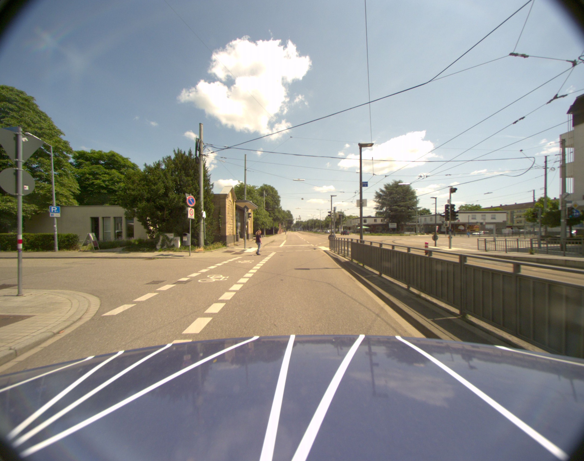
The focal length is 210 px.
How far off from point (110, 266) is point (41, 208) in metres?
15.4

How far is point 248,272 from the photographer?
7679 millimetres

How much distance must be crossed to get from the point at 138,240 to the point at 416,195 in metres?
74.8

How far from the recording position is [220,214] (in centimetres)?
1697

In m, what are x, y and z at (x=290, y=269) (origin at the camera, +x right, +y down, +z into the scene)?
(-0.11, 1.49, 8.37)

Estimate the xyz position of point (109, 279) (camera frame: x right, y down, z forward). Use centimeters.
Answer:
(-605, 153, 676)

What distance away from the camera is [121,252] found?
1291cm

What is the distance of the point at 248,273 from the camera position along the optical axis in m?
7.58

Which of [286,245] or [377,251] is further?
[286,245]

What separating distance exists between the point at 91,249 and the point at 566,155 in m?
39.1

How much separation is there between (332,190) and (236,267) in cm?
1258

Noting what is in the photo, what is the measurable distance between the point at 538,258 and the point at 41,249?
27.0m

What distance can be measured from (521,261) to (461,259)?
6.49 ft

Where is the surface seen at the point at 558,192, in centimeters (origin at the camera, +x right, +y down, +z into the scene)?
(2446, -368, 1889)

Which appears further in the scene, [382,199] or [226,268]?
[382,199]

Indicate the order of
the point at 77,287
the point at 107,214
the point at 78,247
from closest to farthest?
the point at 77,287
the point at 78,247
the point at 107,214

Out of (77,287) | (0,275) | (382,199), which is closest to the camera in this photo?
(77,287)

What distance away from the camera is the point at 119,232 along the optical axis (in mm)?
18997

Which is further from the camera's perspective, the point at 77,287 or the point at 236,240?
the point at 236,240

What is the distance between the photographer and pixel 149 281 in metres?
6.43

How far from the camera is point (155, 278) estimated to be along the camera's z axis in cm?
681

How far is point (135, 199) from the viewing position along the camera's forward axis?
12774 mm

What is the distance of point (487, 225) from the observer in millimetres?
51666
